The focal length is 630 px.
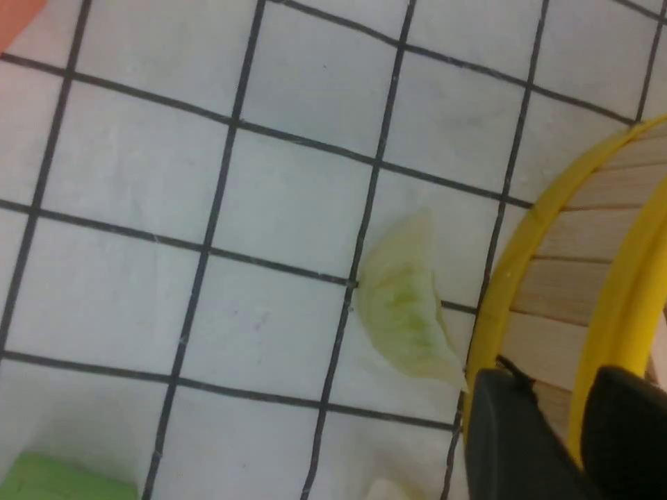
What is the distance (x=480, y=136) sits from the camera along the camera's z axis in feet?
0.72

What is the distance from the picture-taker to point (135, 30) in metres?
0.18

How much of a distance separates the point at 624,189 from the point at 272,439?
0.431 ft

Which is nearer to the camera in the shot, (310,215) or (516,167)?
(310,215)

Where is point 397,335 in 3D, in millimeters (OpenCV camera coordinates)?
(21, 28, 208)

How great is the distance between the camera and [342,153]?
205 millimetres

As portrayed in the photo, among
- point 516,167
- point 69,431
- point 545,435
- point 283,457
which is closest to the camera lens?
point 545,435

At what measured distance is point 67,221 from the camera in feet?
0.59

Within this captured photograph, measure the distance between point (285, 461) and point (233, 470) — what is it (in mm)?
17

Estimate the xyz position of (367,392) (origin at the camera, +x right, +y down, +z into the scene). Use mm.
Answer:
(11, 47, 207)

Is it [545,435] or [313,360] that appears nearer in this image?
[545,435]

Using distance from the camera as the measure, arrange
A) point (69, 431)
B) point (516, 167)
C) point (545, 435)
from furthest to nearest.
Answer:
point (516, 167)
point (69, 431)
point (545, 435)

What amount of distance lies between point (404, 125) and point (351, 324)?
69mm

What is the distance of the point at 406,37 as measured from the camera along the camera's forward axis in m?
0.21

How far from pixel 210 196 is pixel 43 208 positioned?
4.7 cm

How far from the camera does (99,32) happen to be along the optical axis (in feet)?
0.60

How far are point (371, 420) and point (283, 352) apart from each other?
0.04 m

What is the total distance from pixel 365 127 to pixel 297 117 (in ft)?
0.07

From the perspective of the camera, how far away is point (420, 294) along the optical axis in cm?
21.0

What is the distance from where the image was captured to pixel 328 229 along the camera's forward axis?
203 millimetres

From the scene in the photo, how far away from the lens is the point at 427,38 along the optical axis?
214 mm

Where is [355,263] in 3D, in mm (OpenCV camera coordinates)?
(7, 4, 206)

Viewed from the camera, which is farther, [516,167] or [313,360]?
[516,167]
